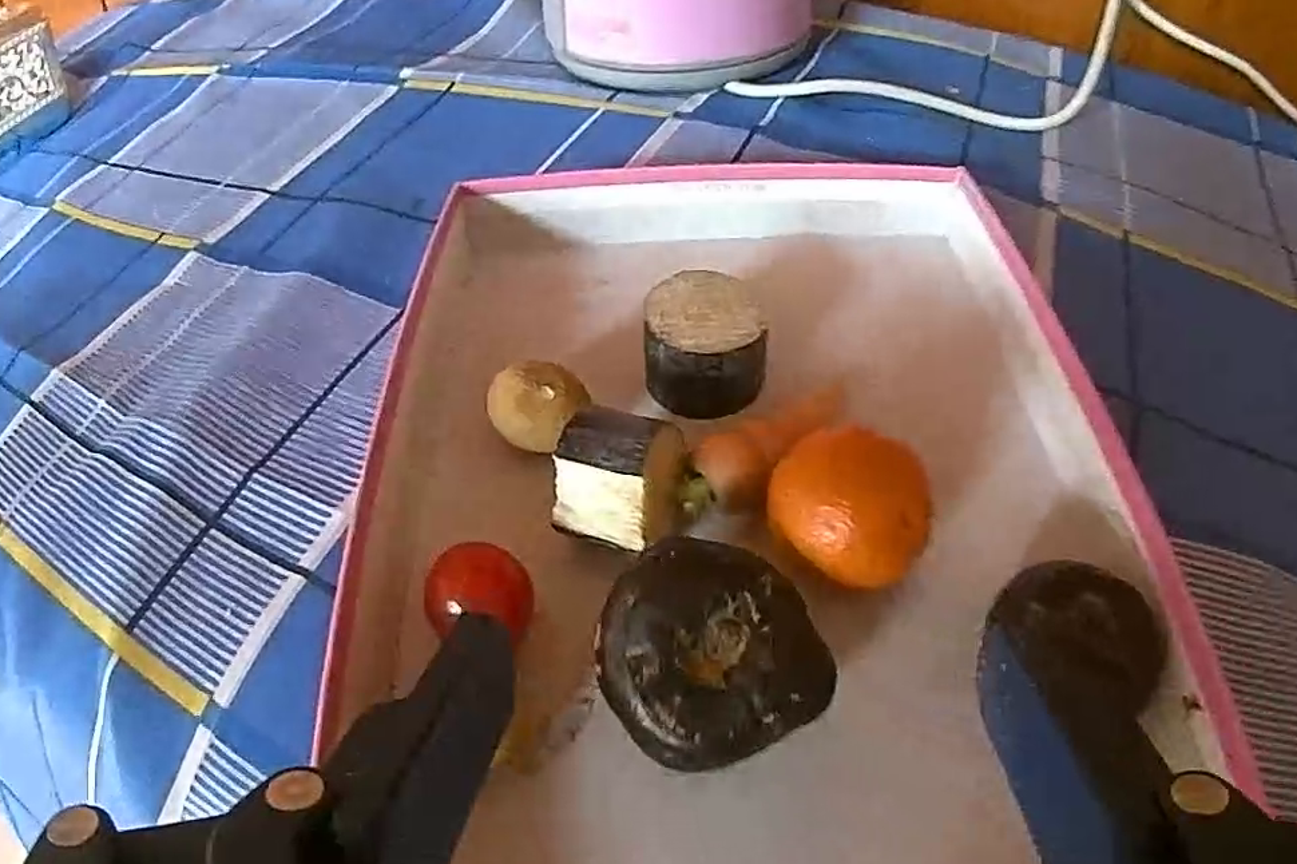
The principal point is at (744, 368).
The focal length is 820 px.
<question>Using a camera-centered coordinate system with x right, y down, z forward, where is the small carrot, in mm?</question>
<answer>(-3, 14, 202)</answer>
